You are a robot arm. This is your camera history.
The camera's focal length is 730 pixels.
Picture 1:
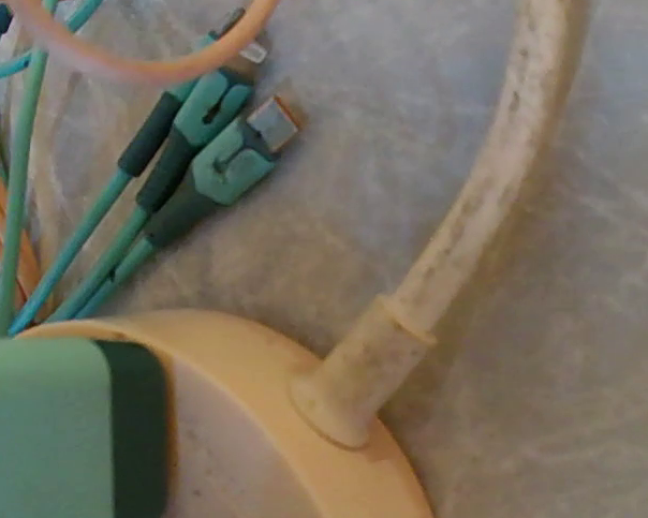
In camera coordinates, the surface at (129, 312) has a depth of 0.149 m.
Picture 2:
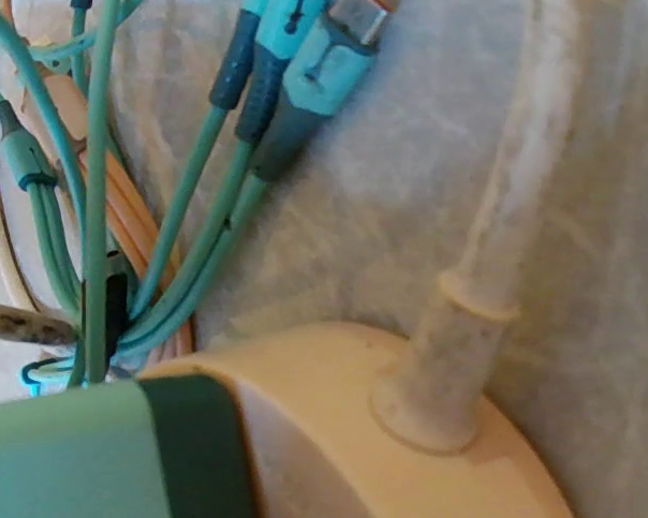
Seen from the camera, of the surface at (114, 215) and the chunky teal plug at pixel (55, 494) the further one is the surface at (114, 215).
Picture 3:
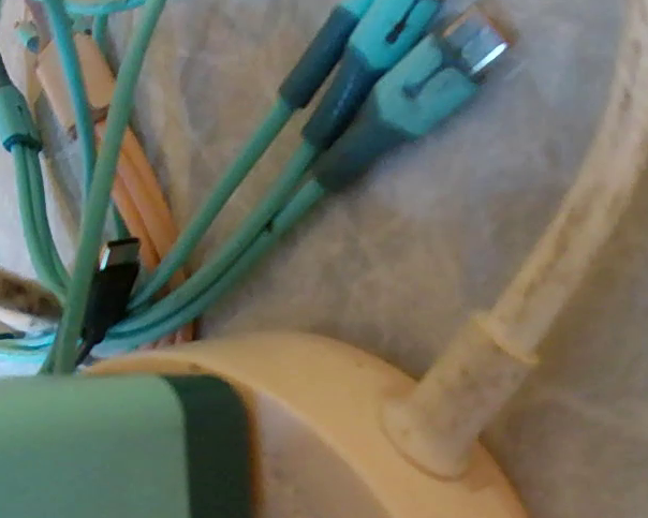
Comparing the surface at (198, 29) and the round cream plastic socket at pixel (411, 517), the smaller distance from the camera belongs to the round cream plastic socket at pixel (411, 517).
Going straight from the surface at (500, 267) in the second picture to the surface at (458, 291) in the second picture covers 0.006 m.
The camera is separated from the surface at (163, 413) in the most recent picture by 0.086 m.
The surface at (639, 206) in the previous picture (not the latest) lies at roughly 0.076 m from the camera.
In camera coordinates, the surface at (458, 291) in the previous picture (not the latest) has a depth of 0.087 m.
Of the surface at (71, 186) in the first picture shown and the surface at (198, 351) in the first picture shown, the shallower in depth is the surface at (198, 351) in the first picture shown.
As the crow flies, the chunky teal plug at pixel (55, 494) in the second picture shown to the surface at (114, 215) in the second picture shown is 0.090 m.
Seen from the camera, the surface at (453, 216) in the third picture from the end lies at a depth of 0.101 m.
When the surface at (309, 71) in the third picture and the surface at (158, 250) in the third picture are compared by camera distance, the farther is the surface at (158, 250) in the third picture.
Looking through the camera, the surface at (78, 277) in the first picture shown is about 0.159 m away.
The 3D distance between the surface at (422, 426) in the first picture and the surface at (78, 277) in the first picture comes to 0.090 m.
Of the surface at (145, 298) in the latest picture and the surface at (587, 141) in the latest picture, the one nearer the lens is the surface at (587, 141) in the latest picture.
